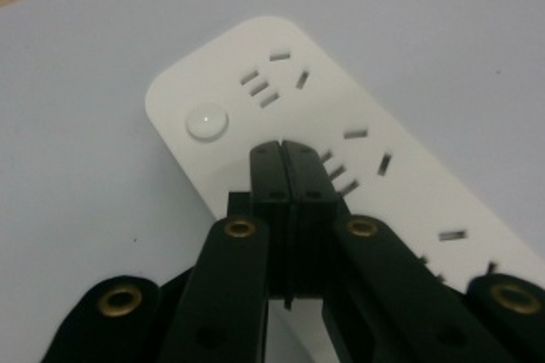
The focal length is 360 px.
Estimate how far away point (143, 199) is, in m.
0.153
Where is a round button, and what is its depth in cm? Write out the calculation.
Position in the image: (207, 118)
Edges: (186, 123), (227, 123)
Apparent size = 227 - 186 = 41 px
Real size ≈ 1.5 cm
Distance = focal length * real size / apparent size = 360 * 1.5 / 41 = 13.2 cm
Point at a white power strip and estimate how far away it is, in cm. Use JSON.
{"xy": [259, 88], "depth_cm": 13.0}
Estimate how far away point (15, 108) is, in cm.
18.0
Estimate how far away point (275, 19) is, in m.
0.140
